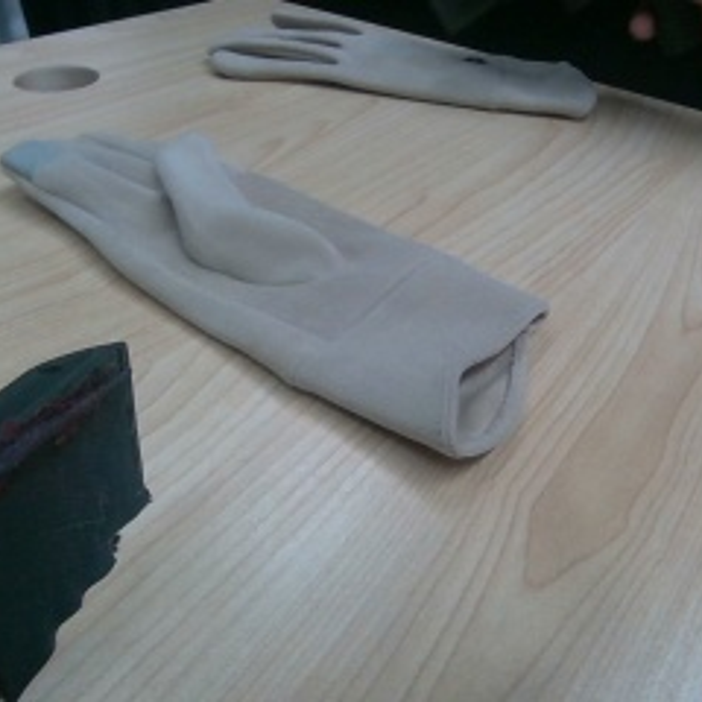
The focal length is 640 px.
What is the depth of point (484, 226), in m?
0.28
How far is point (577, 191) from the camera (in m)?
0.31
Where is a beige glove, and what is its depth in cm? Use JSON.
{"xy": [323, 51], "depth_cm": 41.0}
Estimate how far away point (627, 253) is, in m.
0.27
